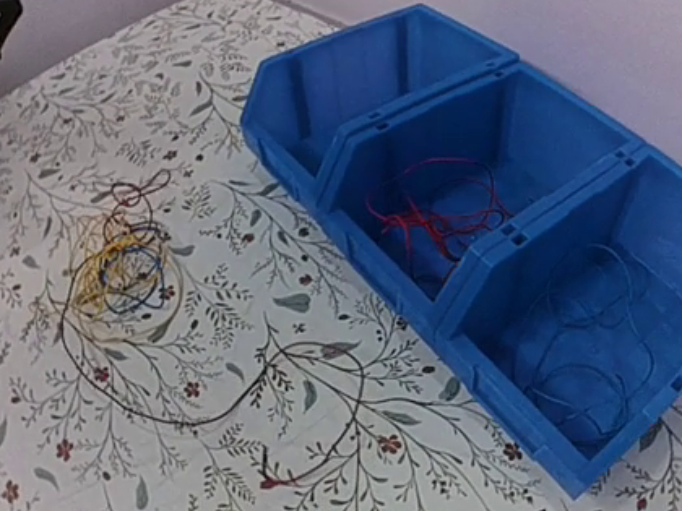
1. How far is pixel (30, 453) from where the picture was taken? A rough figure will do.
40 cm
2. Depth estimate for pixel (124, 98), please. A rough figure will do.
71 cm
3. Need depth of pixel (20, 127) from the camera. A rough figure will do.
70 cm
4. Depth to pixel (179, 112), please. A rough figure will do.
67 cm
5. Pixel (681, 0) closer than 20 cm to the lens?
no
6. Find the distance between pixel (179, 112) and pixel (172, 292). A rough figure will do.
28 cm
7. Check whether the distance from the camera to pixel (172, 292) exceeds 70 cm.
no
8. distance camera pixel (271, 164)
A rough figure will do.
53 cm
